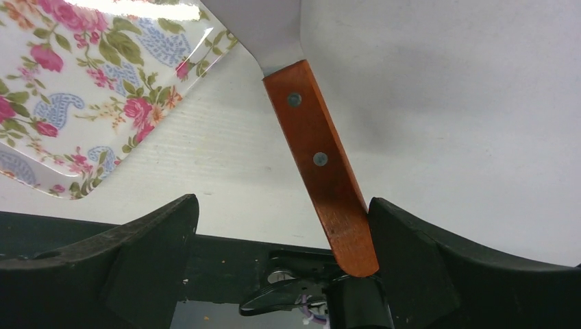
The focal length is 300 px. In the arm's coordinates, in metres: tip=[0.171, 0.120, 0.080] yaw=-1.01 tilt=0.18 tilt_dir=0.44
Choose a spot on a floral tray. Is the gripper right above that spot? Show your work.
Floral tray: pixel (105, 58)
Where the gripper would land: (281, 124)
Gap right in the image ~ -0.100 m
Gap up in the image ~ 0.047 m
Image right, in the arm's axes = (cos(yaw), sin(yaw)) = (cos(-1.01), sin(-1.01)) = (0.532, -0.847)
Image up, in the arm's axes = (-sin(yaw), cos(yaw)) = (0.847, 0.532)
Move = gap right * image right + gap up * image up = -0.100 * (0.532, -0.847) + 0.047 * (0.847, 0.532) = (-0.013, 0.110) m
Goal = tip + move = (0.171, 0.120) + (-0.013, 0.110) = (0.158, 0.230) m
Length of the move = sqrt((-0.013)**2 + 0.110**2) = 0.111 m
Lined up (within 0.02 m)? 0.111 >= 0.02, so no
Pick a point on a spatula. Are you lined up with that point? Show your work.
Spatula: pixel (261, 20)
Where the gripper would land: (281, 124)
Gap right in the image ~ -0.008 m
Gap up in the image ~ 0.076 m
Image right, in the arm's axes = (cos(yaw), sin(yaw)) = (cos(-1.01), sin(-1.01)) = (0.532, -0.847)
Image up, in the arm's axes = (-sin(yaw), cos(yaw)) = (0.847, 0.532)
Move = gap right * image right + gap up * image up = -0.008 * (0.532, -0.847) + 0.076 * (0.847, 0.532) = (0.060, 0.047) m
Goal = tip + move = (0.171, 0.120) + (0.060, 0.047) = (0.231, 0.167) m
Length of the move = sqrt(0.060**2 + 0.047**2) = 0.076 m
Lined up (within 0.02 m)? 0.076 >= 0.02, so no
